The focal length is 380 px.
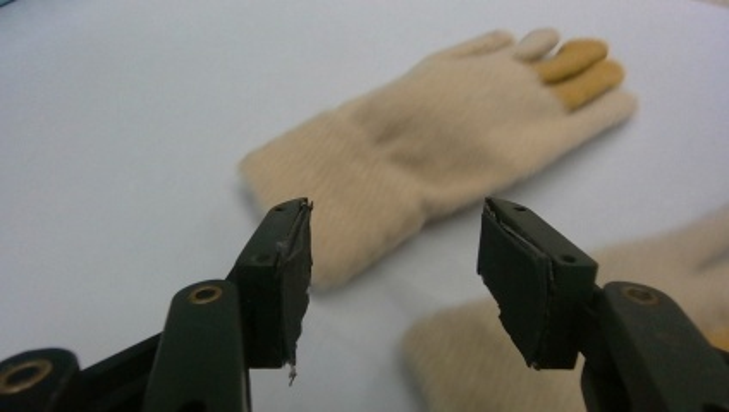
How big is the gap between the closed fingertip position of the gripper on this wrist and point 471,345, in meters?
0.039

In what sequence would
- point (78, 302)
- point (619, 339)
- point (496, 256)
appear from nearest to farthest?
point (619, 339) < point (496, 256) < point (78, 302)

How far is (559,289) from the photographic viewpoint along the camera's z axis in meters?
0.068

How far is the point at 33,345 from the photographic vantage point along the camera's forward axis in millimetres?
138

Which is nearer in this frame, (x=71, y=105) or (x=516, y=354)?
(x=516, y=354)

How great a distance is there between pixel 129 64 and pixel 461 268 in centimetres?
23.4

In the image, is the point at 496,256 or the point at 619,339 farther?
the point at 496,256

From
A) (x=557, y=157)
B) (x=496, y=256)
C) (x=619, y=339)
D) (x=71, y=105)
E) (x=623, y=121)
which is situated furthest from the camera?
(x=71, y=105)

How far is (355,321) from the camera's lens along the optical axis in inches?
5.48

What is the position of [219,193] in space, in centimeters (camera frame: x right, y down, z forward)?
(-6.8, -0.6, 17.5)

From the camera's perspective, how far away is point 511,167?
0.503ft

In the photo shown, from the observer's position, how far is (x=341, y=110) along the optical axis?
0.564 ft

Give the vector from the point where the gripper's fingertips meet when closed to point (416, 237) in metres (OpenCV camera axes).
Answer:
(0.014, 0.007, 0.045)

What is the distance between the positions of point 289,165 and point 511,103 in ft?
0.333

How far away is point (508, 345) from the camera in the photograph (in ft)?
0.308

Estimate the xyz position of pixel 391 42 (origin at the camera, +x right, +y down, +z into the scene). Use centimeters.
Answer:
(1.7, -10.5, 23.8)

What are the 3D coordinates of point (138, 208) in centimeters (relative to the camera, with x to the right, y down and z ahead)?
(-10.4, 0.1, 17.1)

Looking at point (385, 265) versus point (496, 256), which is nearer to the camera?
point (496, 256)

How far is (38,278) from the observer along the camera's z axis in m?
0.153

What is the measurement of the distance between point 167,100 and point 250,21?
8.6 cm

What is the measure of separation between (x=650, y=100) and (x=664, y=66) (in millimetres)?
35

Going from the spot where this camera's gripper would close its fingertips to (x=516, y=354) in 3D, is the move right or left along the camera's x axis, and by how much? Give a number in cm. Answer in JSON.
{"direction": "right", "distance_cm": 2.9}

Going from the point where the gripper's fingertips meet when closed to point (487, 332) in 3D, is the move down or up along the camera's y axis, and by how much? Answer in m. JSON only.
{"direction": "down", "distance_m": 0.026}

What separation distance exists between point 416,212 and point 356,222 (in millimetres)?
23

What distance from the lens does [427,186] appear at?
0.148m

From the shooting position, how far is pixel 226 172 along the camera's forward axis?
18.2 centimetres
